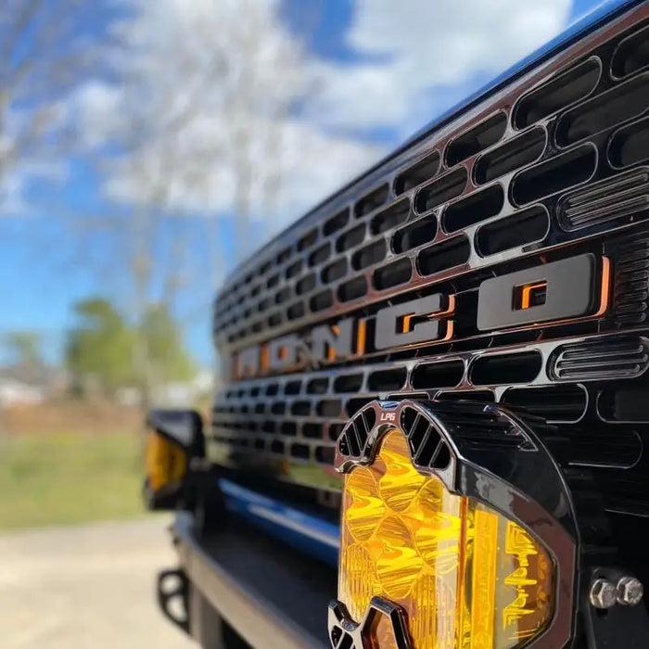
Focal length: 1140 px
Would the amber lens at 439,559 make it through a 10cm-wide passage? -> Nope.
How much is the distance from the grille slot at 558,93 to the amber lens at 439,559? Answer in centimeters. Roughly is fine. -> About 33cm.
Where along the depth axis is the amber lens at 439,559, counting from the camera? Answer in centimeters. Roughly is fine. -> About 73cm.
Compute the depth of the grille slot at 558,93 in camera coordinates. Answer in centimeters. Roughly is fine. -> About 78cm.
